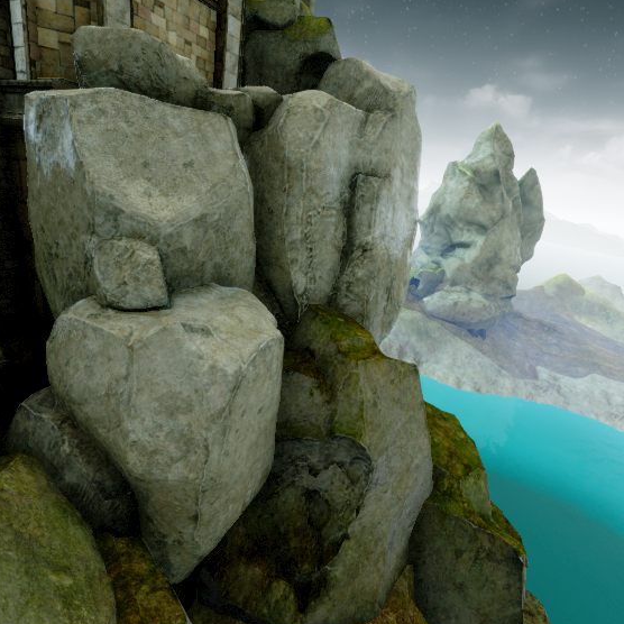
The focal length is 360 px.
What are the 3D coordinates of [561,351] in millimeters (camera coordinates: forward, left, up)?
(50625, -35548, -5550)

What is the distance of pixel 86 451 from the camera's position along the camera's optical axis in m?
7.49

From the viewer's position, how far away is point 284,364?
10.8 meters

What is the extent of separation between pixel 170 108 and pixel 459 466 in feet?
47.9

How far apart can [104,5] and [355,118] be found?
7.37m

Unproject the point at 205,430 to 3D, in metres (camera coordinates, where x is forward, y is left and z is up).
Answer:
(6.85, 1.97, -2.18)

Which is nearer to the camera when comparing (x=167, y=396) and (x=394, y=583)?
(x=167, y=396)

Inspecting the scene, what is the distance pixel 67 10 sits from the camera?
8985 mm

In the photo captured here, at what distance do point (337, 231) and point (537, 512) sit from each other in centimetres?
3793

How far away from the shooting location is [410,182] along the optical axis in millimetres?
14660

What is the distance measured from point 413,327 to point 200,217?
144ft

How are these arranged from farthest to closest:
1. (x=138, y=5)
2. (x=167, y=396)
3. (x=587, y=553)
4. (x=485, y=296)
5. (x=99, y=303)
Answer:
(x=485, y=296) > (x=587, y=553) > (x=138, y=5) > (x=99, y=303) > (x=167, y=396)

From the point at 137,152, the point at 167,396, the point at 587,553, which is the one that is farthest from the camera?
the point at 587,553

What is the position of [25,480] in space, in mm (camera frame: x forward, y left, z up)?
(6699, 5112, -2993)

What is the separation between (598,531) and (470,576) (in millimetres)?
31735

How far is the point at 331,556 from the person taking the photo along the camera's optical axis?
1007cm

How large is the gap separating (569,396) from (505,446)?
13.1m

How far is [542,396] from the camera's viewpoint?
43.5 metres

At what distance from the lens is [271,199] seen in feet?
35.1

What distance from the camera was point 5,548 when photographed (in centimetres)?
538

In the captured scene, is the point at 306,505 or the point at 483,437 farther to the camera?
the point at 483,437

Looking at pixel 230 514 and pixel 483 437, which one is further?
pixel 483 437

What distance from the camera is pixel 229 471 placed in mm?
7388
